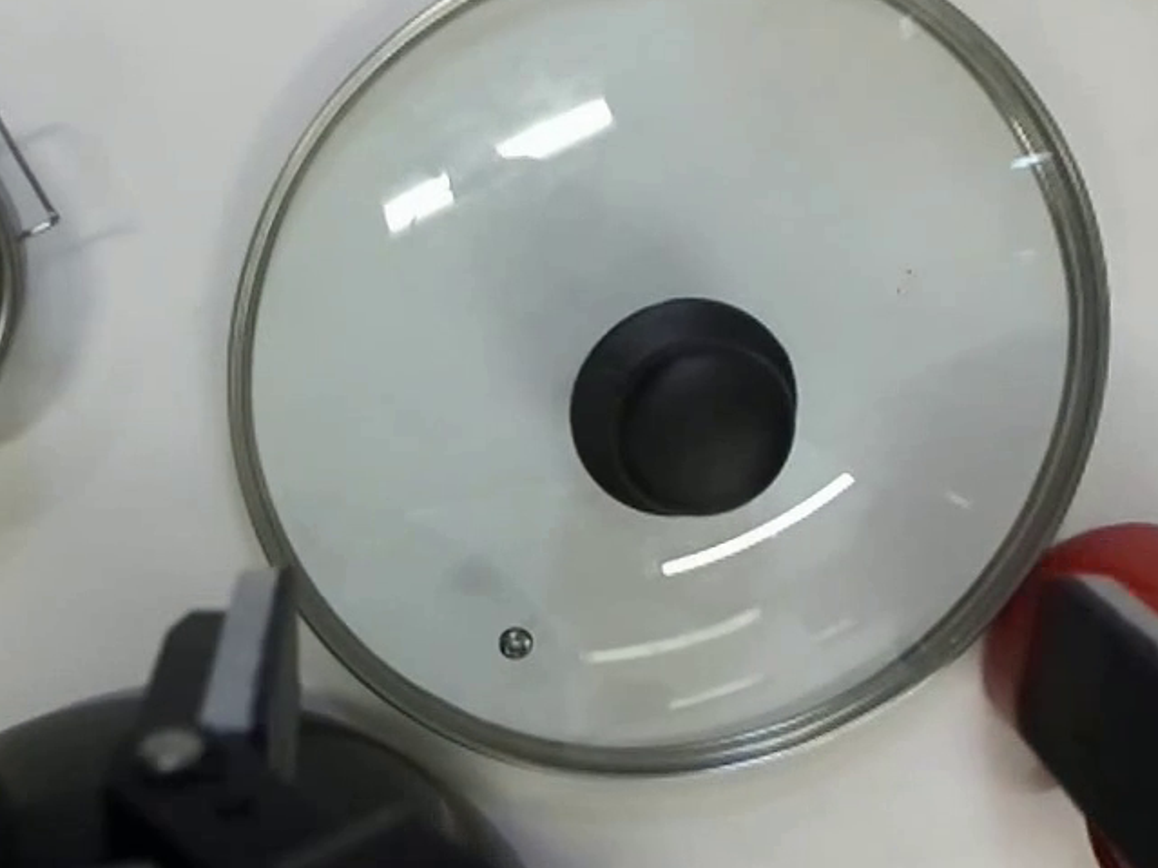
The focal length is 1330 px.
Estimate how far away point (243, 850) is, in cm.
10.2
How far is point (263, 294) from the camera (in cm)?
38.4
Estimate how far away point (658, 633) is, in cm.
42.1
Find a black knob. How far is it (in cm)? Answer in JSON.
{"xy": [682, 386], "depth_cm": 34.0}
